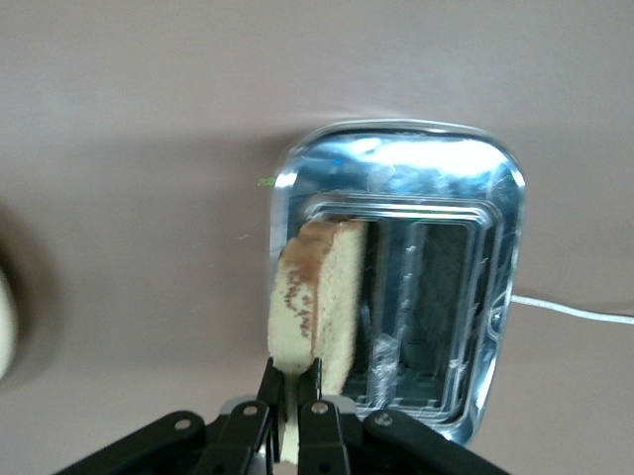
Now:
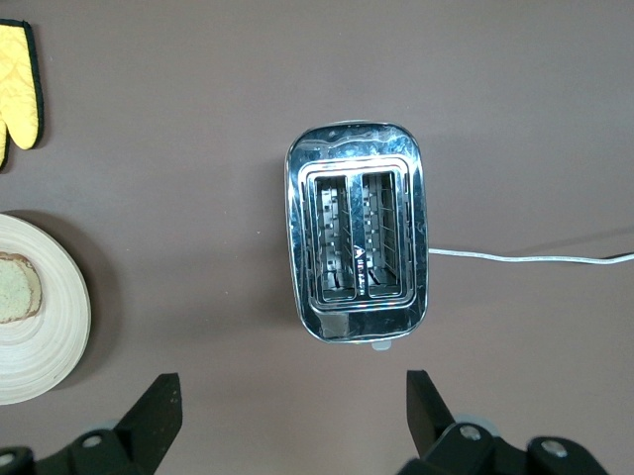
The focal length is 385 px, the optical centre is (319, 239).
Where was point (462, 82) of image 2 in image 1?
[580, 47]
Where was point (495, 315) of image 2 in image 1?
[550, 380]
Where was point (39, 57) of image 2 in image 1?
out of view
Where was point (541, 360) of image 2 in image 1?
[597, 439]
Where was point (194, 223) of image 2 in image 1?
[155, 218]
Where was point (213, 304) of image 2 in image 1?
[178, 325]
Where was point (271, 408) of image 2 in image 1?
hidden
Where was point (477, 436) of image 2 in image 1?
on the gripper
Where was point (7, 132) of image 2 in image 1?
out of view
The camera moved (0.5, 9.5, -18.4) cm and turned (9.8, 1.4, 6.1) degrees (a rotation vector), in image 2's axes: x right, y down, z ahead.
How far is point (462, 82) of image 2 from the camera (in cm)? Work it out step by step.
Match in image 1: (580, 47)
Lens distortion: small
Without the rotation = (580, 47) rotated by (-9.8, -1.4, -6.1) degrees = (532, 102)
Parallax in x = 532 - 462 = 70 px
Pixels from centre = 532 - 319 = 213 px
Depth = (focal length · move right - pixels from centre · move ahead) / parallax = (385 · 0.5 - 213 · (-18.4)) / 70 = (192.5 - (-3919.2)) / 70 = 4111.7 / 70 = 58.7 cm
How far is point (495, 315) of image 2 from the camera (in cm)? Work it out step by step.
Match in image 1: (550, 380)
Lens distortion: small
Without the rotation = (550, 380) rotated by (-9.8, -1.4, -6.1) degrees = (572, 430)
Parallax in y = 430 - 315 = 115 px
Pixels from centre = 430 - 239 = 191 px
Depth = (focal length · move down - pixels from centre · move ahead) / parallax = (385 · 9.5 - 191 · (-18.4)) / 115 = (3657.5 - (-3514.4)) / 115 = 7171.9 / 115 = 62.4 cm
